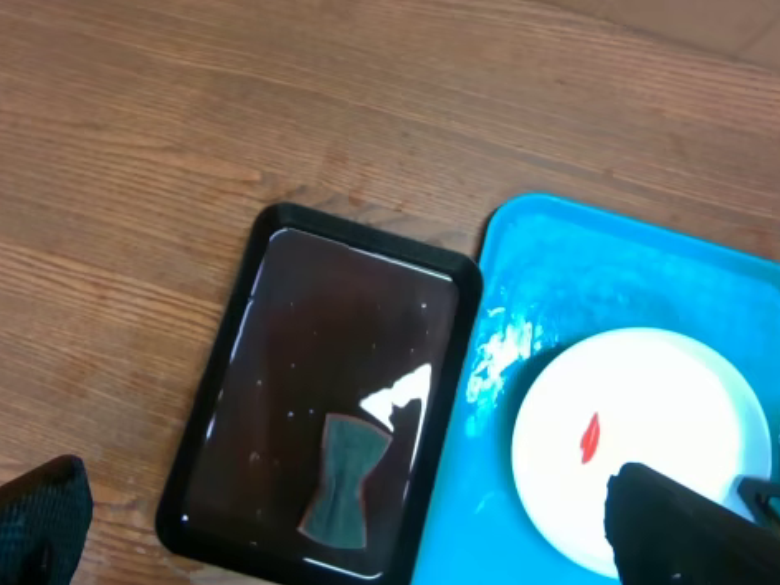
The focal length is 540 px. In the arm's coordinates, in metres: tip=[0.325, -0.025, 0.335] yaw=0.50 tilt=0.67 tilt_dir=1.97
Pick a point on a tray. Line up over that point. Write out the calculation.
Tray: pixel (589, 271)
Going straight down, the gripper lands at: (312, 428)
Error right in the picture ~ 0.236 m
Error up in the picture ~ 0.134 m
Picture right, in the arm's axes = (cos(yaw), sin(yaw)) = (cos(0.50), sin(0.50)) = (0.878, 0.479)
Picture up, in the arm's axes = (-sin(yaw), cos(yaw)) = (-0.479, 0.878)
Move = error right * picture right + error up * picture up = 0.236 * (0.878, 0.479) + 0.134 * (-0.479, 0.878) = (0.143, 0.231) m
Target = tip + move = (0.325, -0.025) + (0.143, 0.231) = (0.468, 0.206) m
Distance to move = sqrt(0.143**2 + 0.231**2) = 0.272 m
Lined up before moving (within 0.02 m)? 0.272 >= 0.02, so no
